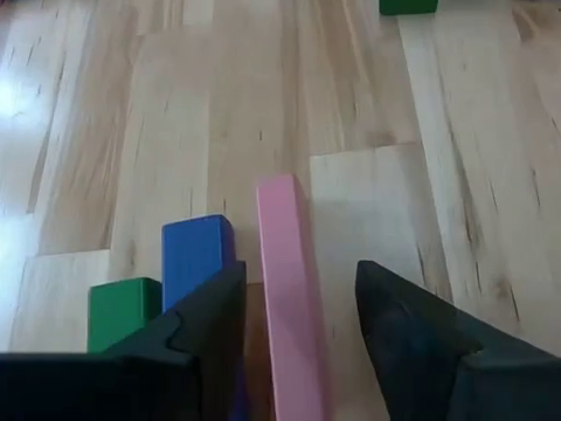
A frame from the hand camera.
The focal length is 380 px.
**Quick one: depth of the blue block seen at (196, 249) (centimeters)? Roughly is fine.**
Its depth is about 14 cm.

**Quick one: depth of pixel (50, 191) (centimeters)? Roughly is fine.**
Its depth is about 18 cm.

**Quick one: depth of pixel (216, 338) (centimeters)? Roughly is fine.**
Its depth is about 7 cm.

**Quick one: depth of pixel (43, 259) (centimeters)? Roughly is fine.**
Its depth is about 17 cm.

**Quick one: depth of the green block seen at (123, 306) (centimeters)? Roughly is fine.**
Its depth is about 13 cm.

**Quick one: depth of pixel (52, 280) (centimeters)? Roughly is fine.**
Its depth is about 16 cm.

**Measure pixel (494, 186) to the blue block seen at (196, 249), straight line. In centimeters, please. Roughly is fine.**
Approximately 11 cm.

**Checking: how far is the green block seen at (123, 306) from pixel (220, 63) (centimeters)? Roughly is fine.**
About 12 cm, straight-line.

